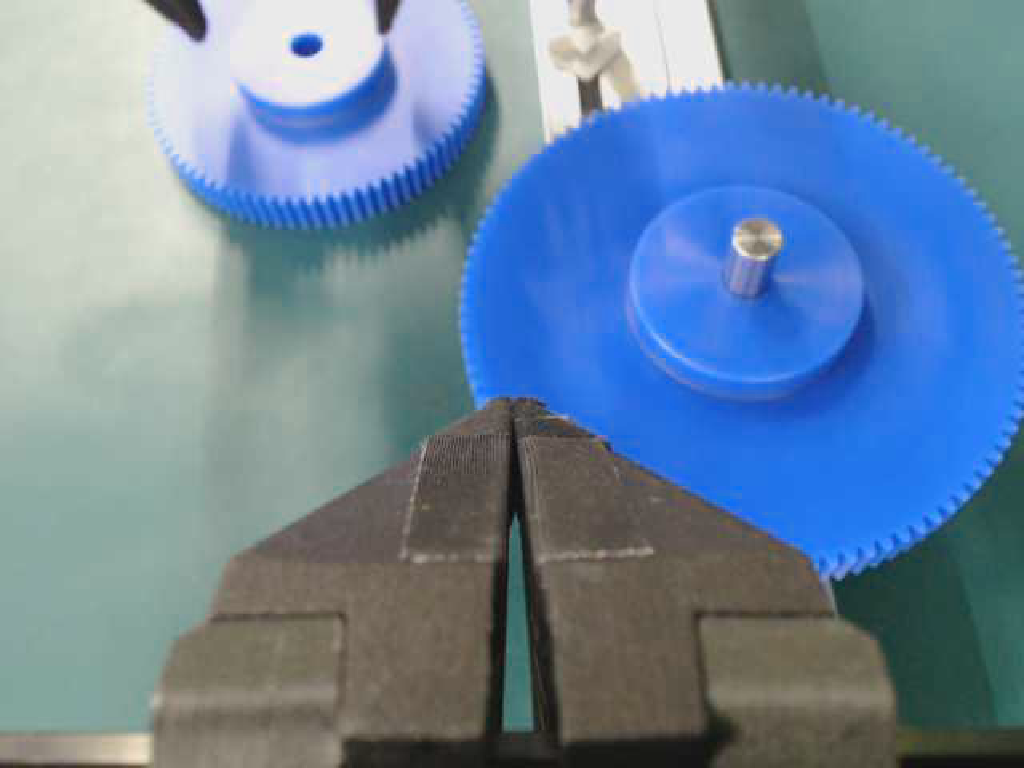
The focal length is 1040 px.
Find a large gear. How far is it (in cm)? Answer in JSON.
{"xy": [300, 120], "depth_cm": 34.6}
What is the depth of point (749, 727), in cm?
7.8
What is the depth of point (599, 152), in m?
0.29
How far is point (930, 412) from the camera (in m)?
0.25
